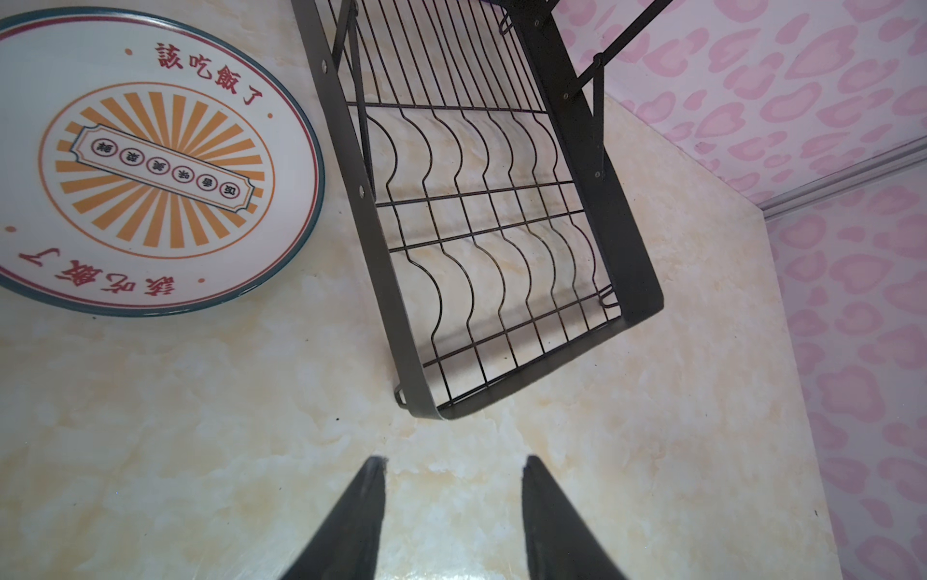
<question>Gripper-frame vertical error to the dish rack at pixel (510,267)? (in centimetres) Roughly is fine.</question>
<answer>4 down</answer>
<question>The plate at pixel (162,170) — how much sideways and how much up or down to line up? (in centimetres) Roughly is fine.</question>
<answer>20 to the left, 6 up</answer>
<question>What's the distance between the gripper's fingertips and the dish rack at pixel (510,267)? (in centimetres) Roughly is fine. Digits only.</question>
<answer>26</answer>
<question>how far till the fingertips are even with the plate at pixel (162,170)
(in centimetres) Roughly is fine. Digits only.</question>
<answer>17</answer>
